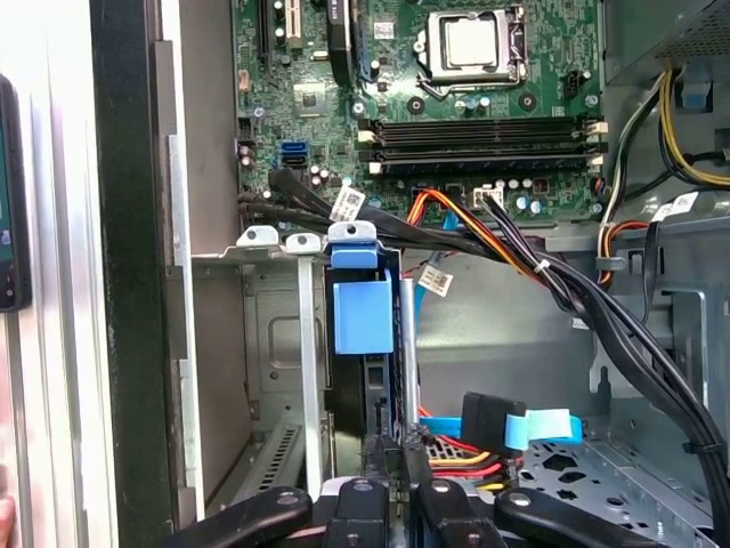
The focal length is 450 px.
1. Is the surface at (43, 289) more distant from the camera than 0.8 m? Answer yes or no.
No
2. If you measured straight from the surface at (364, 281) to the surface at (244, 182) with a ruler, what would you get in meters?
0.170
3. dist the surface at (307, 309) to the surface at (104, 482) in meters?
0.270
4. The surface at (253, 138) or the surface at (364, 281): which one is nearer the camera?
surface at (364, 281)
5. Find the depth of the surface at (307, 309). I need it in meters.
0.166
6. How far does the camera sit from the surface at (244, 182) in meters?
0.301
